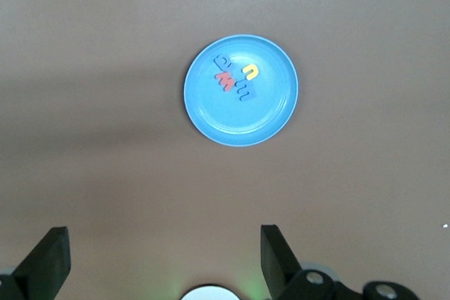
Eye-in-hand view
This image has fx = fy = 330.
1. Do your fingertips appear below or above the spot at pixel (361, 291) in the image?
above
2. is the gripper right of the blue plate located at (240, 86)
no
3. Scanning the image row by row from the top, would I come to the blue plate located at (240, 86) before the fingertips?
yes
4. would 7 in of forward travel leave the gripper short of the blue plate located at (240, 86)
yes
